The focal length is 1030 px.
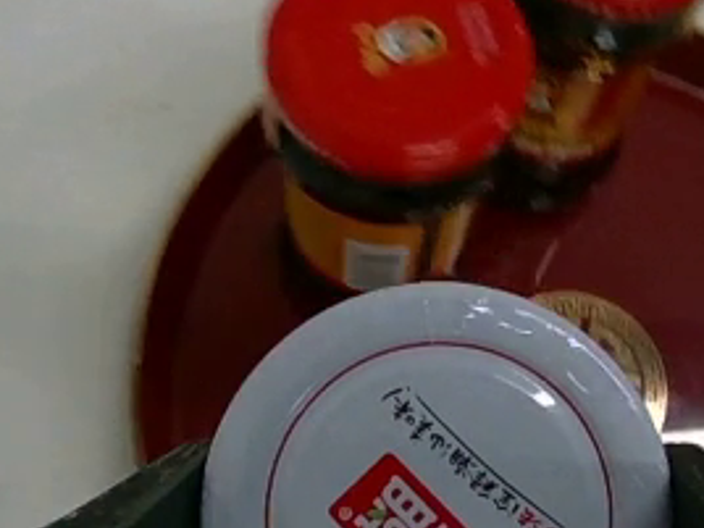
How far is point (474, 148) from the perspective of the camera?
246 millimetres

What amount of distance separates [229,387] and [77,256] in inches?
2.91

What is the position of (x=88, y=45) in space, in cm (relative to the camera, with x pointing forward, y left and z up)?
(41.2, 9.9, 8.2)

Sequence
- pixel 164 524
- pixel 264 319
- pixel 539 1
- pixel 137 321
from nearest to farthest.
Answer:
pixel 164 524, pixel 539 1, pixel 137 321, pixel 264 319

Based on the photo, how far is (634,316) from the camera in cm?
37.5

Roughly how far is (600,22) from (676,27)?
0.025m

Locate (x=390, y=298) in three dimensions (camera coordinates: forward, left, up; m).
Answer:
(0.136, -0.005, -0.005)

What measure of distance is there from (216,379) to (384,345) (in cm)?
23.1

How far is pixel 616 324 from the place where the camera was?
37.4 centimetres

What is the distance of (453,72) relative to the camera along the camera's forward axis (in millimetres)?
252

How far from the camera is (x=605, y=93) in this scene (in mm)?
312

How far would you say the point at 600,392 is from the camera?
0.428ft

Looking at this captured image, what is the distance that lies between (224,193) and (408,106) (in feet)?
0.466

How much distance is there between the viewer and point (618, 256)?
38.5cm

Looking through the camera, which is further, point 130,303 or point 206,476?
point 130,303

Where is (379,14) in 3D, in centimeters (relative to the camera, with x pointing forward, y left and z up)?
(25.7, -0.7, 6.1)

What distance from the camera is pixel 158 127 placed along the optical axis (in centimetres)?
40.0

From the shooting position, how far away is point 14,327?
36.8 cm

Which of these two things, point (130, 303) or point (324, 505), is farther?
point (130, 303)

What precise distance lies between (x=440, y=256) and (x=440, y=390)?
17.9 cm

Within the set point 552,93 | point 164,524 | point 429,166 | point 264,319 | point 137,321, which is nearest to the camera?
point 164,524

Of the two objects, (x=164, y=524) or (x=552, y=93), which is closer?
(x=164, y=524)

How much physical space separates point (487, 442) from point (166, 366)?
0.236 meters
